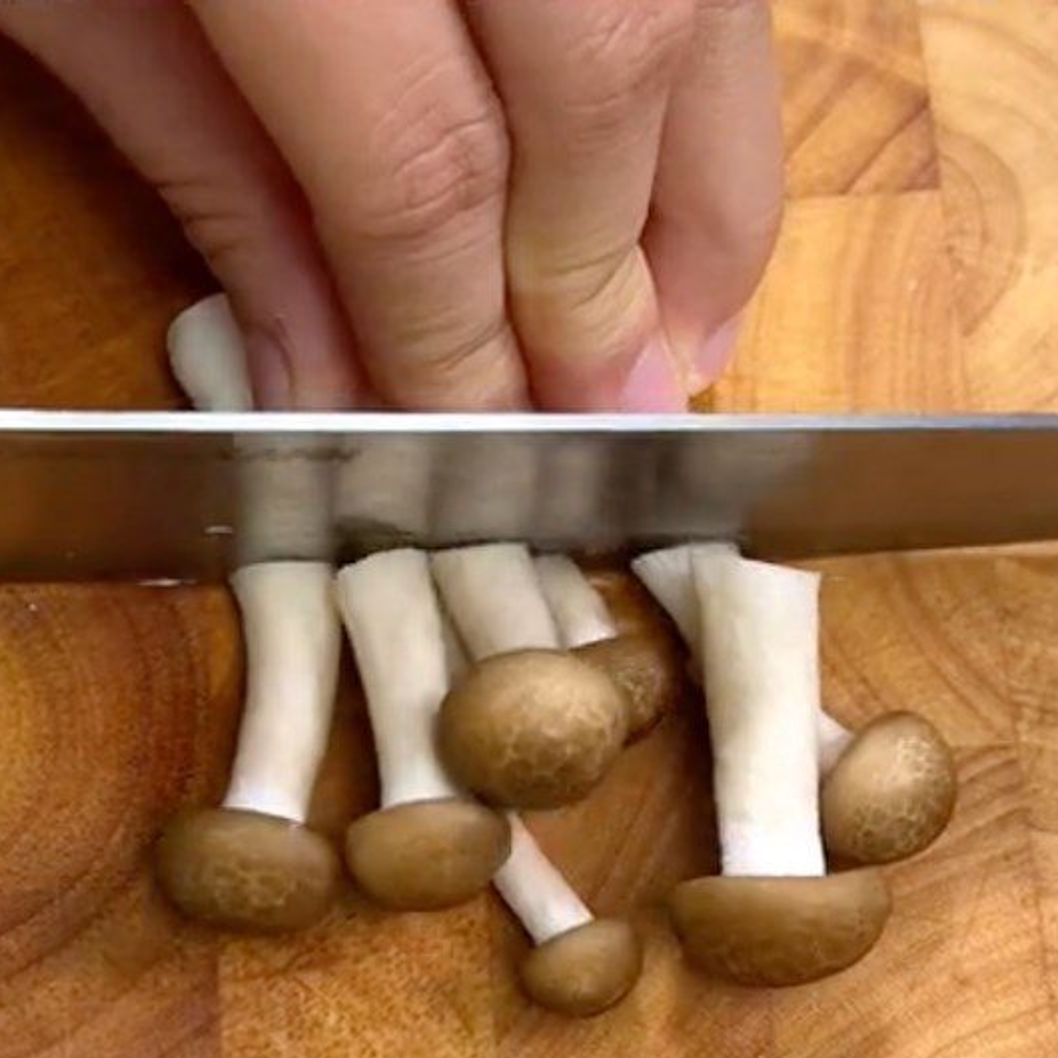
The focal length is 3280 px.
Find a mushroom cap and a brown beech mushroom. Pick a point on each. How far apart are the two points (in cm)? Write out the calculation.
Mushroom cap: at (779, 925), depth ≈ 40.0 cm
Brown beech mushroom: at (769, 791), depth ≈ 40.7 cm
Gap in the image plane ≈ 1.6 cm
Depth gap = 40.7 - 40.0 = 0.7 cm
Total distance = √(gap in the image plane² + depth gap²) = √(1.6² + 0.7²) = 1.7 cm
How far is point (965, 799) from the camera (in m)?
0.423
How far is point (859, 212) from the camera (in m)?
0.441
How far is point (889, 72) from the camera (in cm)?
44.5
